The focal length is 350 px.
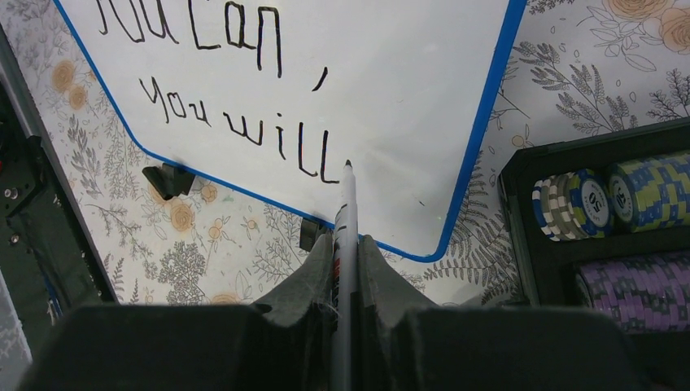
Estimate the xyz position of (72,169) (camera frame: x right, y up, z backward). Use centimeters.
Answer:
(-32.0, 3.4, -40.5)

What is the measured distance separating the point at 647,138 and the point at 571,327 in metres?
0.22

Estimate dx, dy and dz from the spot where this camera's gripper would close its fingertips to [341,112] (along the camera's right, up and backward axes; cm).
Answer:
(-0.3, 6.6, -4.5)

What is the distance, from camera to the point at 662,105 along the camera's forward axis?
23.4 cm

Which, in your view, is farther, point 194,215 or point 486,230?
point 194,215

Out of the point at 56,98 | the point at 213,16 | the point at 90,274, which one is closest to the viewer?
the point at 213,16

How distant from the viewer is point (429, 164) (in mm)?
190

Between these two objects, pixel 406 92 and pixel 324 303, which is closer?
pixel 324 303

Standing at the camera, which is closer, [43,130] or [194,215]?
[194,215]

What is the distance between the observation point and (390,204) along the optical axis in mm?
227

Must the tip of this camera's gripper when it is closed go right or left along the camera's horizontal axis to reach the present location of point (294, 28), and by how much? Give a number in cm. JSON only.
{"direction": "left", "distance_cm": 2.5}

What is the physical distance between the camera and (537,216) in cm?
20.1

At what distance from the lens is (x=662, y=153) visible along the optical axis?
0.19 metres

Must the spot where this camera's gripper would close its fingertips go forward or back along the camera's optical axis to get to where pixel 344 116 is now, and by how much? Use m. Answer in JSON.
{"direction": "forward", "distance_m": 0.046}

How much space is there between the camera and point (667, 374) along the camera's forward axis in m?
0.19

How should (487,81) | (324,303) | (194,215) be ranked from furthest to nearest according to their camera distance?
(194,215) > (487,81) > (324,303)

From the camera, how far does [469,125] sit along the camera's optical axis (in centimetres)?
16.4

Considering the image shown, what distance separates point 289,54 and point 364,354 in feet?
0.50

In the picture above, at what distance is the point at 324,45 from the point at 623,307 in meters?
0.20

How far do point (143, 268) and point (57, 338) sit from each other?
1.248ft

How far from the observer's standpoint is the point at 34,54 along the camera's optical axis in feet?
1.46

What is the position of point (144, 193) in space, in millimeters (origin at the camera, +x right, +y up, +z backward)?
(-214, 6, -368)

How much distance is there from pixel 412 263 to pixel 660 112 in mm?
198

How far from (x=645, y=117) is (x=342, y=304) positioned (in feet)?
0.85

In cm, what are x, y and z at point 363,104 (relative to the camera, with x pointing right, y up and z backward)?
(0.8, 4.9, -18.4)

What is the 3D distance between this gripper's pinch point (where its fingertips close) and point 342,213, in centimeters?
1.4

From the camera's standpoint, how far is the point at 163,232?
0.35m
